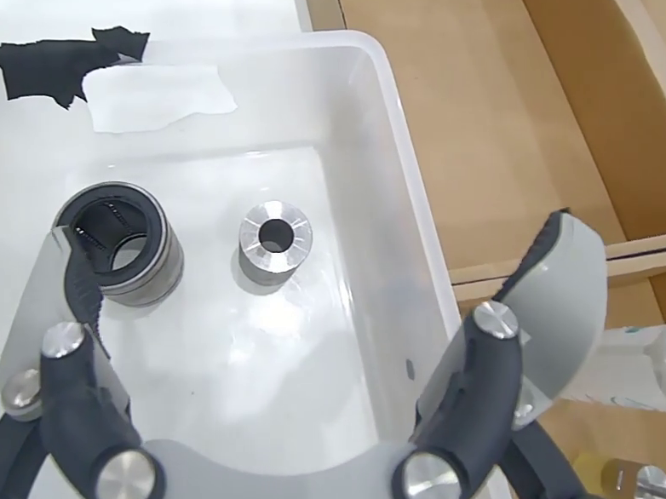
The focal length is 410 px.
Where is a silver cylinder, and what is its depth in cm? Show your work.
Location: (274, 231)
Edge pixels: (238, 243), (312, 243)
Span in pixels = 312 - 238 = 74 px
Real span ≈ 3.8 cm
Distance = focal length × real span / span in pixels = 410 × 3.8 / 74 = 21.1 cm
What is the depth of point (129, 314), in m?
0.24
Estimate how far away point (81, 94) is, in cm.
19.9
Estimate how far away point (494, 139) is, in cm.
30.7
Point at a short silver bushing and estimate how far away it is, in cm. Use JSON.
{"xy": [123, 231], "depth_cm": 21.4}
